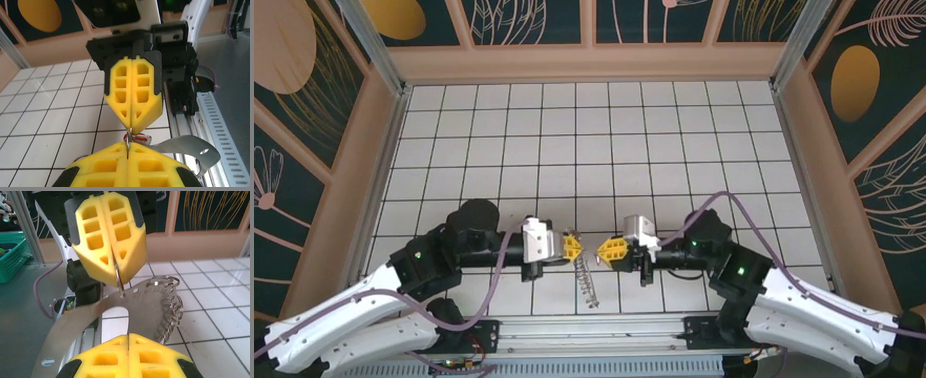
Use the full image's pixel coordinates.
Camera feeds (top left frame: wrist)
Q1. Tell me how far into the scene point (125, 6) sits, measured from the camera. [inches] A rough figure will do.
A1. approx. 4 in

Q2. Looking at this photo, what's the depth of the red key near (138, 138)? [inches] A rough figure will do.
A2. approx. 5 in

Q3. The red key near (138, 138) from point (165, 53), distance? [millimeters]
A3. approx. 90 mm

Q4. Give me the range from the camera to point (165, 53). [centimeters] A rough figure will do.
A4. approx. 16 cm

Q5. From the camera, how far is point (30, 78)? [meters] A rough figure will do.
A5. approx. 0.71 m

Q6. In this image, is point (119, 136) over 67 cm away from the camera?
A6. no

